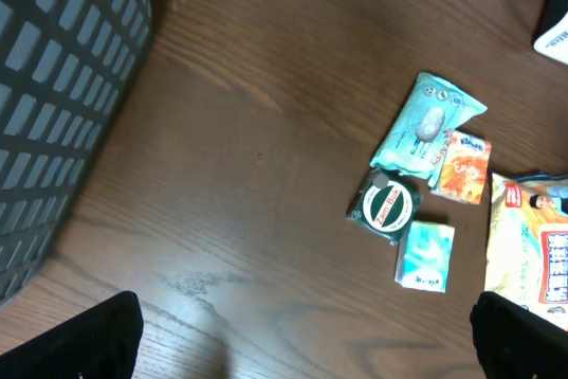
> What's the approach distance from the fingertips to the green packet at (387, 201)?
Something like 10.4 inches.
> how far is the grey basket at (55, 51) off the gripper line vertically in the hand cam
Moving 2.3 inches up aligns it.
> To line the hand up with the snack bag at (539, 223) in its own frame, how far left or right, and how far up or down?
Move 11.1 inches right and 5.6 inches down.
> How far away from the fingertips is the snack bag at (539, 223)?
My estimate: 16.5 inches.
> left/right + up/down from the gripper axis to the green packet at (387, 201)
Shift 3.6 inches right and 4.1 inches down.
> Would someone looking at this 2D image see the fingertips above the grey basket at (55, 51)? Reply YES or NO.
NO.
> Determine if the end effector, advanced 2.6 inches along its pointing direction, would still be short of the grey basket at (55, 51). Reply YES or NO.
YES.
